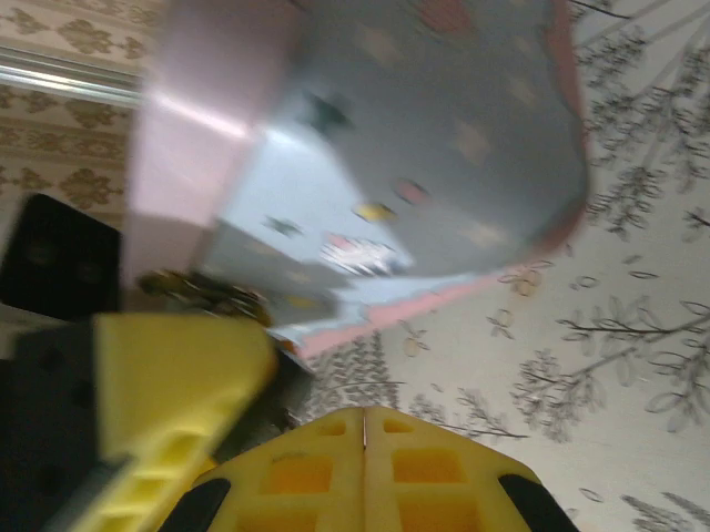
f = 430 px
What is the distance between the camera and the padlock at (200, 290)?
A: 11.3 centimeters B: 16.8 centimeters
A
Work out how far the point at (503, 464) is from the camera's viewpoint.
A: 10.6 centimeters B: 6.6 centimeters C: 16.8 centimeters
B
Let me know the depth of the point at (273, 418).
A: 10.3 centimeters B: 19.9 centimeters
A
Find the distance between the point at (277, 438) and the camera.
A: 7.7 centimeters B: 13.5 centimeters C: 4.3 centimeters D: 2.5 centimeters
A
